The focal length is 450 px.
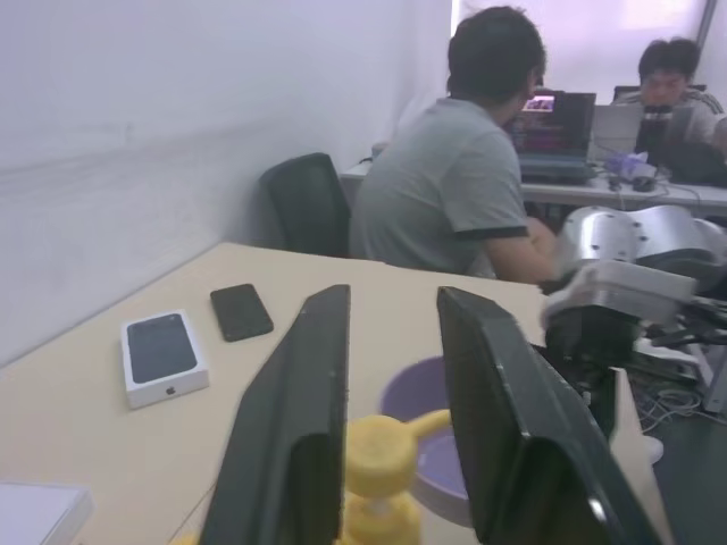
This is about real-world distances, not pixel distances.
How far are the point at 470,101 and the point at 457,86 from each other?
45mm

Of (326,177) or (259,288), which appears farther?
(326,177)

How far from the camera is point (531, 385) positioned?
6.4 cm

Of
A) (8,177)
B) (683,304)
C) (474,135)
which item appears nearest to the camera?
(683,304)

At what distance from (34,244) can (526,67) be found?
3.036ft

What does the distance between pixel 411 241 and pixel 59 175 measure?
24.36 inches

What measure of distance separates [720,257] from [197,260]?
0.799 meters

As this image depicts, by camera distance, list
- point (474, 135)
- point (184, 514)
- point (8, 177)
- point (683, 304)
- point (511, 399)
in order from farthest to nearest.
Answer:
1. point (474, 135)
2. point (8, 177)
3. point (184, 514)
4. point (683, 304)
5. point (511, 399)

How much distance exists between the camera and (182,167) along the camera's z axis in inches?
31.80

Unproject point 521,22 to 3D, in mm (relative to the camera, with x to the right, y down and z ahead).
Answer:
(319, -510, 893)

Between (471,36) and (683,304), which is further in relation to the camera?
(471,36)

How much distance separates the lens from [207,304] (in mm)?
691

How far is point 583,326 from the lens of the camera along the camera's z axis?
0.876 feet

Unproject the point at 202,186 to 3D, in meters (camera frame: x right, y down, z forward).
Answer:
(-0.309, -0.169, 0.857)

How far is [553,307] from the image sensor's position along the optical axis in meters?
0.288

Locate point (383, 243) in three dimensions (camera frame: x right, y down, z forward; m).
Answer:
(0.042, -0.067, 0.969)

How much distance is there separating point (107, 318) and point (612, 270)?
0.681 m

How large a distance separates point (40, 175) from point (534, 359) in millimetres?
718

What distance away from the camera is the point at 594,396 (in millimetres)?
281

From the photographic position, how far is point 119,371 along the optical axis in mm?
535

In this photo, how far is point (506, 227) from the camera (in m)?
0.860

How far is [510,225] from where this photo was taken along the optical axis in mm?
859

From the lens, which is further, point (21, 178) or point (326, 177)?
point (326, 177)
